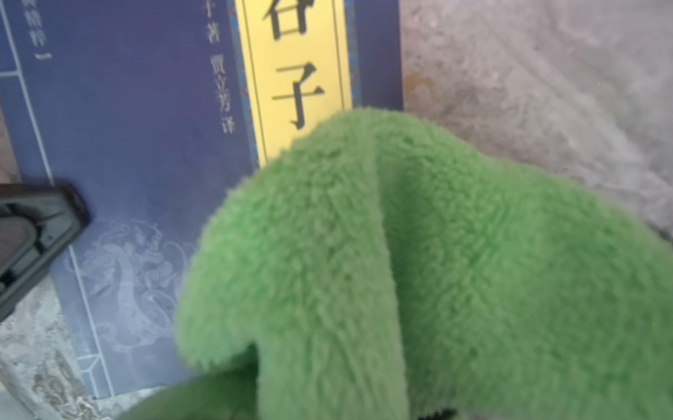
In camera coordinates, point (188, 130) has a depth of 108 millimeters.
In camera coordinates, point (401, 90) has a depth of 88 millimeters.
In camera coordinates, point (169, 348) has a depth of 140 millimeters.
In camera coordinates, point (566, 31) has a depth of 75 millimeters.
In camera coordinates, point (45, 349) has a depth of 172 millimeters.
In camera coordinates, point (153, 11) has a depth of 98 millimeters.
